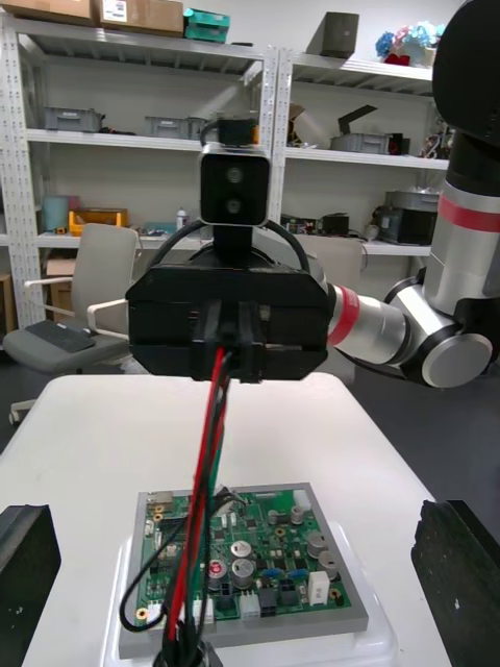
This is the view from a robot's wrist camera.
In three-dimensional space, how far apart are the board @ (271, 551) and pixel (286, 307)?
0.26 meters
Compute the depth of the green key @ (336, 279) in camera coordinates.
I don't see the green key anywhere in the frame.
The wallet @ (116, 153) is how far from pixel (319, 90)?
I can't spot any wallet.
